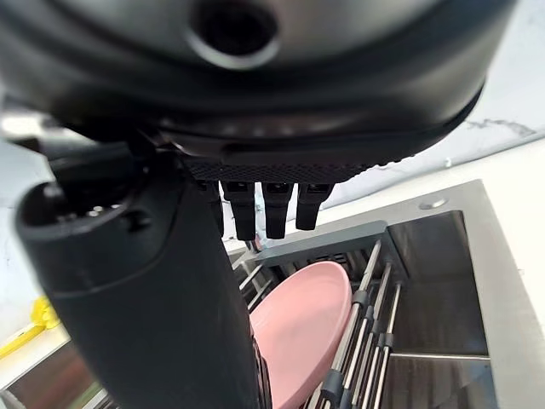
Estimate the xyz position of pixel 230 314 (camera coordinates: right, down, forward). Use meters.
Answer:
(-0.012, 0.029, 0.073)

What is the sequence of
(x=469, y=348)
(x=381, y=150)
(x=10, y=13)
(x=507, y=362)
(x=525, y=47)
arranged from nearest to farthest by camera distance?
1. (x=10, y=13)
2. (x=381, y=150)
3. (x=507, y=362)
4. (x=469, y=348)
5. (x=525, y=47)

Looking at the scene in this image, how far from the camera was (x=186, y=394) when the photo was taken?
6.7 centimetres

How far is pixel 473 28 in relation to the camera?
47 mm

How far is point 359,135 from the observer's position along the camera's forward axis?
0.06m

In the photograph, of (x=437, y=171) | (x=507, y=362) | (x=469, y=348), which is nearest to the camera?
(x=507, y=362)

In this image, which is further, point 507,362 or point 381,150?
point 507,362

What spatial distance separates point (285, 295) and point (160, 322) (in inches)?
12.88

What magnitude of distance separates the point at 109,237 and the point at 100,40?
0.03 metres

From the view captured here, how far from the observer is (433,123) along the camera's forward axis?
0.203 feet

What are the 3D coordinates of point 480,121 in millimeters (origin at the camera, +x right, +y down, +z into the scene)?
(312, -138, 381)

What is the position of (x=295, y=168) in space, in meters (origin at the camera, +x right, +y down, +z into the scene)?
(0.008, -0.014, 0.079)

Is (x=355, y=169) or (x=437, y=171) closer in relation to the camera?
(x=355, y=169)

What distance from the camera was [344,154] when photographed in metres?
0.07

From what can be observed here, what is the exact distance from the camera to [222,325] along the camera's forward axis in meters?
0.07

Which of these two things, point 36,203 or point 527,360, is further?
point 527,360

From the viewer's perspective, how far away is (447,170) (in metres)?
0.43

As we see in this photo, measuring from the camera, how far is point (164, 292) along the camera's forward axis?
0.05m

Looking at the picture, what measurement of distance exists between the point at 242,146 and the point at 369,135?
3.1cm

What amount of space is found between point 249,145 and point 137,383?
0.06 metres

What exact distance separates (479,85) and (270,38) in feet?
0.17

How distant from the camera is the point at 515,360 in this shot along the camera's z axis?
11.3 centimetres

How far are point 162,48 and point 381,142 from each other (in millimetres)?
52
